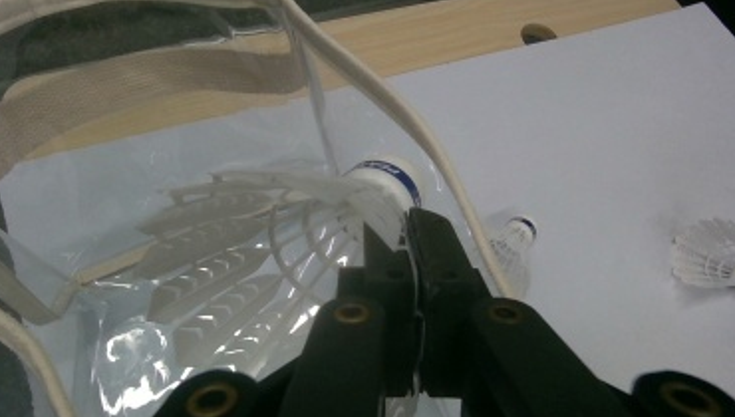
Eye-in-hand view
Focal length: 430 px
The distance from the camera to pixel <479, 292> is 80mm.
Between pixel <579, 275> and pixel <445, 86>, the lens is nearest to pixel <579, 275>.
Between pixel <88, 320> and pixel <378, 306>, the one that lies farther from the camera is pixel <88, 320>.
